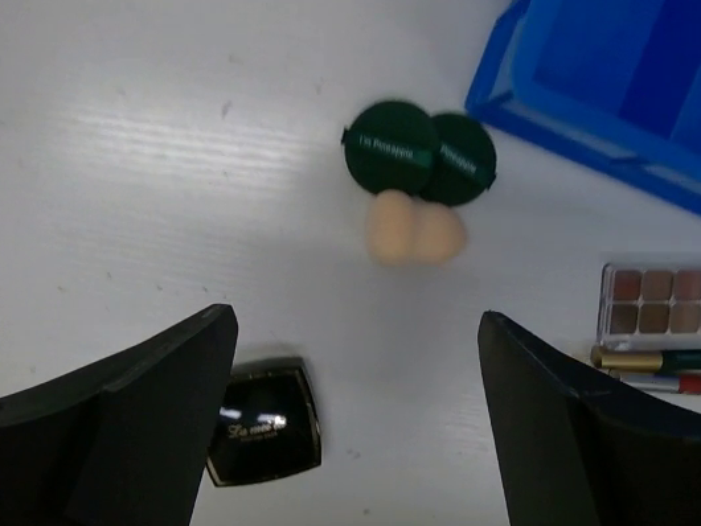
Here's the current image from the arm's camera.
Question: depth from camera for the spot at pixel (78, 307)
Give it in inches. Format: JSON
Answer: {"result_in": 11.4}

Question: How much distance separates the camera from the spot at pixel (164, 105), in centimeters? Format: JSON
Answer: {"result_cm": 27.5}

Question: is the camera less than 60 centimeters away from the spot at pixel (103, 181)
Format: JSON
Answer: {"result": true}

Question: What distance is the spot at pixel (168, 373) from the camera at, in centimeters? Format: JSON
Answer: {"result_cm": 10.7}

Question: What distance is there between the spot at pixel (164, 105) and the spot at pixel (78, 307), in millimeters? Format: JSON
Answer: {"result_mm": 119}

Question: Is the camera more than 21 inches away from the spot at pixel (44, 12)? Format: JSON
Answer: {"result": false}

